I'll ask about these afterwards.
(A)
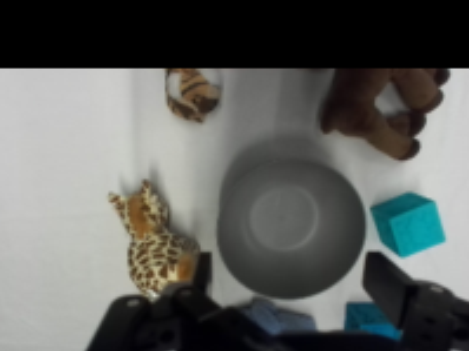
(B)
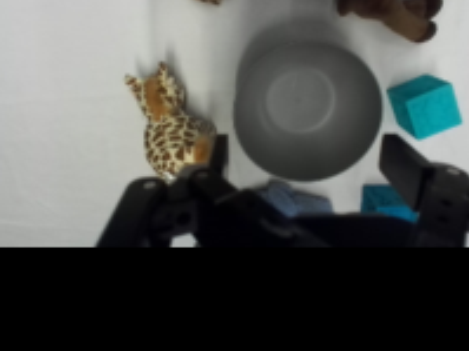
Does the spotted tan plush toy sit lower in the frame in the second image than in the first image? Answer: no
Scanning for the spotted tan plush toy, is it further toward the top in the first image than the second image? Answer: no
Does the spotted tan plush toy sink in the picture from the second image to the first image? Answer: yes
